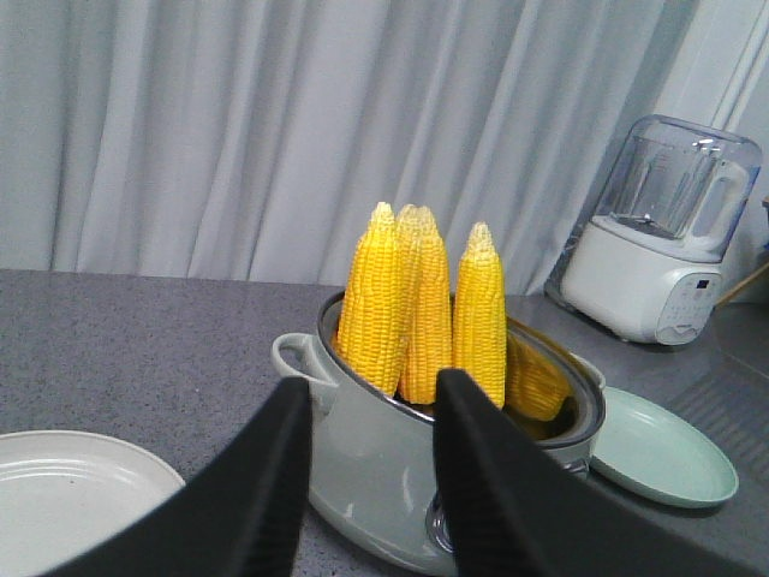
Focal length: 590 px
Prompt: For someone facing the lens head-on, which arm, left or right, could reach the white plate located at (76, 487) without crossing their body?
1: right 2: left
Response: 1: right

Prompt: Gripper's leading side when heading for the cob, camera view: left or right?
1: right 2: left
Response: 1: right

